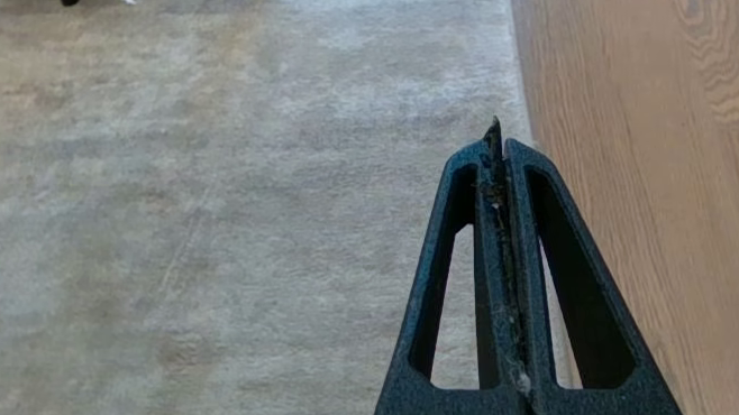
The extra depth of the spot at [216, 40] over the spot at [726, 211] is 0.295 m.
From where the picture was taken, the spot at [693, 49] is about 1.103 m away.
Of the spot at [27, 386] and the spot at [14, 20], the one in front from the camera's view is the spot at [27, 386].
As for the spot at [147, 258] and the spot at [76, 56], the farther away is the spot at [76, 56].
